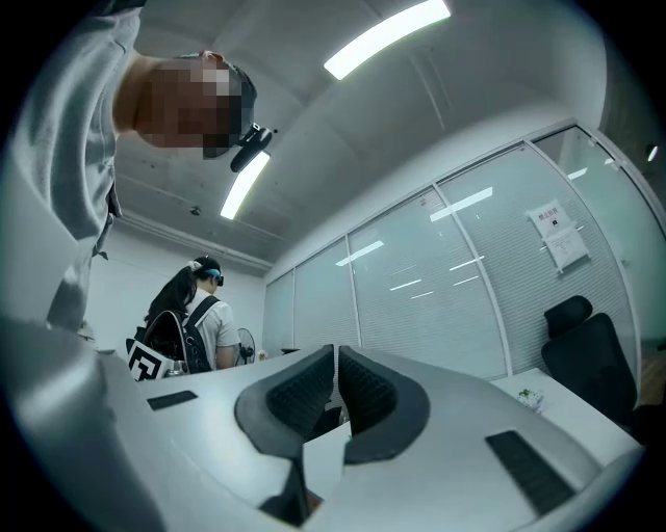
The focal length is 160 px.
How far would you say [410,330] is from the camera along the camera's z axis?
3.936 feet

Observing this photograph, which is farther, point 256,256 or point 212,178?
point 256,256

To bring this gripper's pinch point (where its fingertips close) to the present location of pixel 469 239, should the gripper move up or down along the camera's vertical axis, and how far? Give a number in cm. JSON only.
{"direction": "up", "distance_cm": 27.1}

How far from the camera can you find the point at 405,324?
124.5 centimetres

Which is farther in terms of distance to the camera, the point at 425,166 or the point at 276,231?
the point at 276,231

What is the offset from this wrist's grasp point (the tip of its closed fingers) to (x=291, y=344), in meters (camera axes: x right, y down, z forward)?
(-0.651, 1.151, 2.107)

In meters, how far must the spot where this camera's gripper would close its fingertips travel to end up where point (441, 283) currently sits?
1.360

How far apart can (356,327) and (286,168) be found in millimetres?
2723

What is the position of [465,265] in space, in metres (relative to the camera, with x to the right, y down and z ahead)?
(1.036, -0.003, 1.038)

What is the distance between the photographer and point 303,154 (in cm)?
225.4

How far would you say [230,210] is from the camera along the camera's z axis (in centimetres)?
201.7

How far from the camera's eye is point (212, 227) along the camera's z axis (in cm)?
290.5

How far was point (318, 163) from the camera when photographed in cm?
240.2

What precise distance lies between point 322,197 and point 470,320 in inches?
109.94

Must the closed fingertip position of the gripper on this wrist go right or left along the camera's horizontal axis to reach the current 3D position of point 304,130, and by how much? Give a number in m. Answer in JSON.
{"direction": "left", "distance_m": 0.457}

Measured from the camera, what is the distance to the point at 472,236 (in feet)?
3.425

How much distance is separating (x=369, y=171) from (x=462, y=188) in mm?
1355

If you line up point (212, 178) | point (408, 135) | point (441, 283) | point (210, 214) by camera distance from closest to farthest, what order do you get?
1. point (441, 283)
2. point (408, 135)
3. point (212, 178)
4. point (210, 214)

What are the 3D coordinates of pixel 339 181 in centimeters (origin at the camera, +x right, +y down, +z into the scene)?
(8.4, -148.2, 255.3)

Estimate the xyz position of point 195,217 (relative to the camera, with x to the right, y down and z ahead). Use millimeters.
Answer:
(-3042, -1052, 2677)

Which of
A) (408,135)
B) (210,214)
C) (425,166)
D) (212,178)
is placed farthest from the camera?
(210,214)

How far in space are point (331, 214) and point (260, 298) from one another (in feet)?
7.838

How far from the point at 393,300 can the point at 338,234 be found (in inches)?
47.58

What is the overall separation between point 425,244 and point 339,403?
1.830 metres

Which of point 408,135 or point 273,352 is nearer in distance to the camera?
point 408,135

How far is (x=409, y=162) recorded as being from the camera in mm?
1691

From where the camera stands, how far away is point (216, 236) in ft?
9.596
